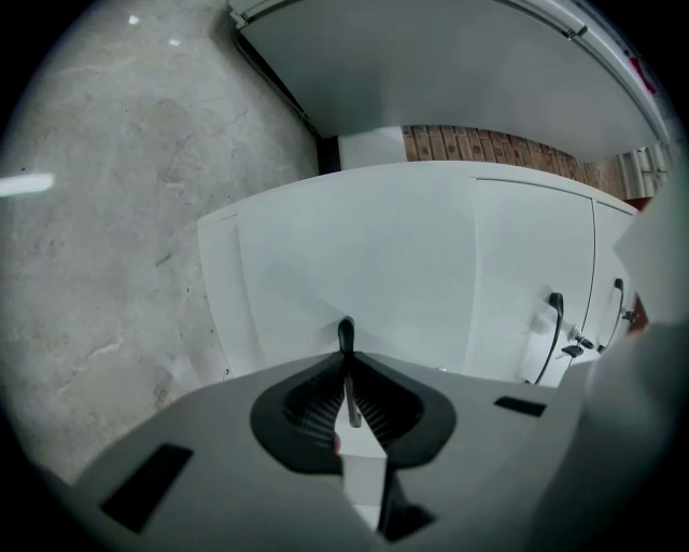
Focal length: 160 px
depth reading for the point at x=457, y=355 (inches)	4.0
further back: the point at x=483, y=323 or the point at x=385, y=141	point at x=385, y=141
viewer distance to the point at x=196, y=315 (inches)	5.6
